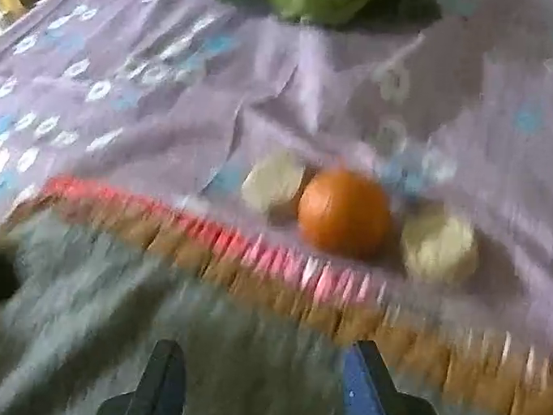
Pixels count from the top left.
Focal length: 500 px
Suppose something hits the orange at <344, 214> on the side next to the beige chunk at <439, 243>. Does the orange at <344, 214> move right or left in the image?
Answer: left
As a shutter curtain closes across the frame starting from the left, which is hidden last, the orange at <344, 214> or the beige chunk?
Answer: the beige chunk
